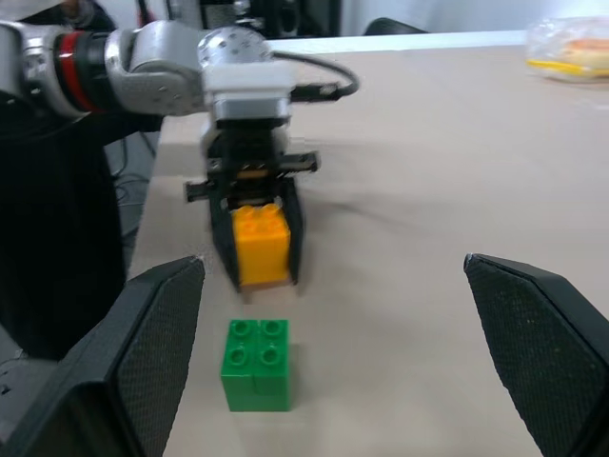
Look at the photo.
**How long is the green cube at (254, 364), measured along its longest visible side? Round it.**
around 4 centimetres

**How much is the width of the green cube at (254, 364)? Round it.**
around 3 centimetres

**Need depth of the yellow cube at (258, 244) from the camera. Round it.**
around 23 centimetres

